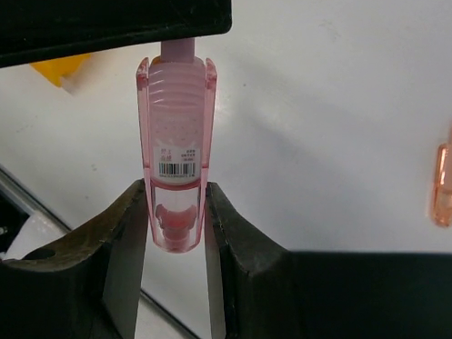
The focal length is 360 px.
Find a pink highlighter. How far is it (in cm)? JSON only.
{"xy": [176, 89], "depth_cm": 12.7}
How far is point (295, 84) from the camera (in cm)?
41.4
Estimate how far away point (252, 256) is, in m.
0.073
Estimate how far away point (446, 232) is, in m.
0.365
